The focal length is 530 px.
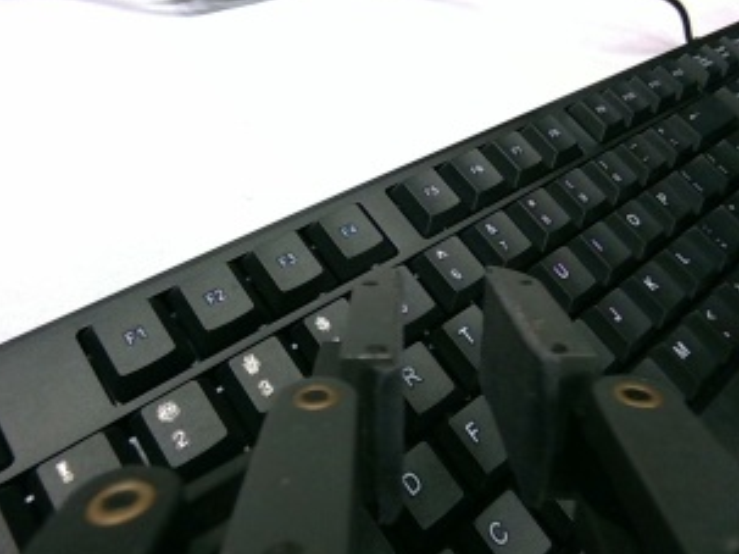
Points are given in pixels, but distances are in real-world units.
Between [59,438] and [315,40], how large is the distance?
6.63 inches

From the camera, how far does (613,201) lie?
164 millimetres

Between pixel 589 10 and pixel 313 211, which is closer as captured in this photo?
pixel 313 211

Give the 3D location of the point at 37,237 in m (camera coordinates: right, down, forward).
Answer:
(-0.087, -0.010, 0.143)

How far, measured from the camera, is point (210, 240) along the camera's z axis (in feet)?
0.50

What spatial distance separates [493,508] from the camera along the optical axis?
0.354 feet

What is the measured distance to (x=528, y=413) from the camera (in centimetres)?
7.5

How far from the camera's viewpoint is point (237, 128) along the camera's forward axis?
0.580 feet

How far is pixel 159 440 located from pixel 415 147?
129 millimetres

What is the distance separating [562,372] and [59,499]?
88 millimetres

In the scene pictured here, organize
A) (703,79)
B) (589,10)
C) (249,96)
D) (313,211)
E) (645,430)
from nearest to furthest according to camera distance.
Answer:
(645,430)
(313,211)
(249,96)
(703,79)
(589,10)

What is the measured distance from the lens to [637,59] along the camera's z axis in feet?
0.83

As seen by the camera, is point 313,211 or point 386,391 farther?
point 313,211

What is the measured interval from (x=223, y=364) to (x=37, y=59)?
0.13m

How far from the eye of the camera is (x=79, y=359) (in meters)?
0.11

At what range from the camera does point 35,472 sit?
0.10 meters

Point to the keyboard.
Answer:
[615,228]

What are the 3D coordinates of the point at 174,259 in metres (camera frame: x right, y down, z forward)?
(-0.053, -0.005, 0.147)
